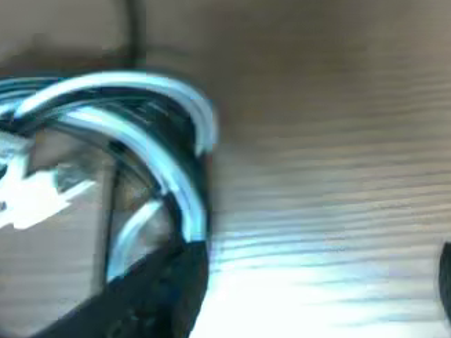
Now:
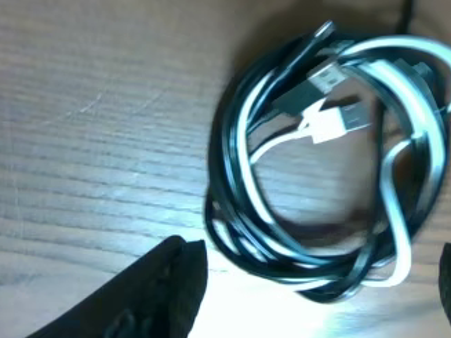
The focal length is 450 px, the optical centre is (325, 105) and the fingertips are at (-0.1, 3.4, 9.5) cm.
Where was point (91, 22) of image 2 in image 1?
out of view
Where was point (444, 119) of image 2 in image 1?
[196, 164]
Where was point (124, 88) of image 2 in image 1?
out of view
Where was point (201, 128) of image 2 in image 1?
out of view
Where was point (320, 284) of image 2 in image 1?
out of view
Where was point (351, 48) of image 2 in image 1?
[28, 102]
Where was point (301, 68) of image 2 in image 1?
out of view
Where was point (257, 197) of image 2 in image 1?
out of view
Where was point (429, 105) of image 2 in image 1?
[168, 150]
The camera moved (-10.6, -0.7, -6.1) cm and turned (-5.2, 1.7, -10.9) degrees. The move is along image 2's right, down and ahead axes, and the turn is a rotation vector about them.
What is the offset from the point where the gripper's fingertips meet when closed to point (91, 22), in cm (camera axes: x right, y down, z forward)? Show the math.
Same point in image 1: out of view, so can't triangulate
Estimated depth: about 19.4 cm
Right of the camera = (x - centre x) * depth / focal length = (91 - 325) * 19.4 / 450 = -10.1 cm
Down from the camera = (y - centre y) * depth / focal length = (22 - 105) * 19.4 / 450 = -3.6 cm
From the fingertips = (right, down, depth) - fingertips = (-10.1, -3.6, 19.4) - (-0.1, 3.4, 9.5) = (-10.0, -7.0, 9.9) cm
If I closed now, would that point be between the fingertips? no
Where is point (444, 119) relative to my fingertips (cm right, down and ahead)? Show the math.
Same point in image 1: (196, 164)
Lens distortion: small
With the camera's turn undone = (196, 164) rotated by (5.2, -1.7, 10.9) degrees = (177, 97)
Parallax in x = 177 - 444 = -267 px
Pixels from centre = 177 - 325 = -148 px
Depth = (focal length * move right - pixels from centre * move ahead) / parallax = (450 * (-10.6) - (-148) * (-6.1)) / (-267) = (-4770 - 902.8) / (-267) = -5672.8 / (-267) = 21.2 cm
Right of the camera = (x - centre x) * depth / focal length = (444 - 325) * 21.2 / 450 = 5.6 cm
Down from the camera = (y - centre y) * depth / focal length = (119 - 105) * 21.2 / 450 = 0.7 cm
From the fingertips = (right, down, depth) - fingertips = (5.6, 0.7, 21.2) - (-0.1, 3.4, 9.5) = (5.7, -2.7, 11.7) cm
If I closed now, would that point be between the fingertips? no
